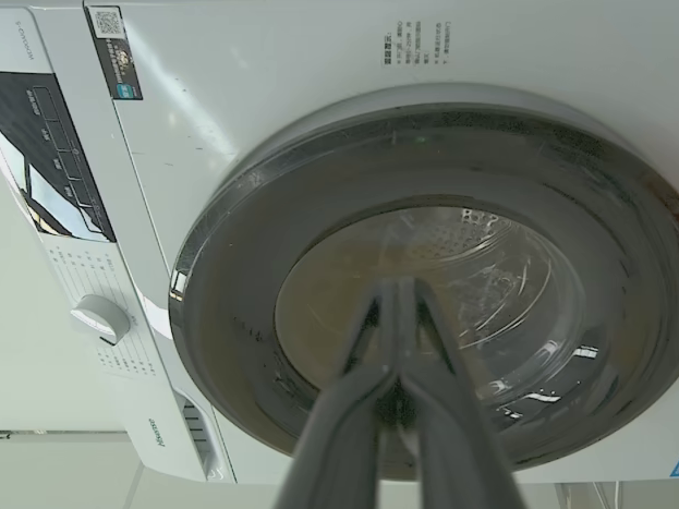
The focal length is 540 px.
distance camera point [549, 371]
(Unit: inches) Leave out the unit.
22.1
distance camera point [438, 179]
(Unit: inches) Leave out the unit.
15.5
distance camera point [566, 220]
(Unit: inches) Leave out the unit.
16.2
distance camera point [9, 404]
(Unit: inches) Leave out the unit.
59.1
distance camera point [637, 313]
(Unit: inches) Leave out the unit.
18.0
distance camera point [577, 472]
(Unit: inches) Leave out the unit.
26.7
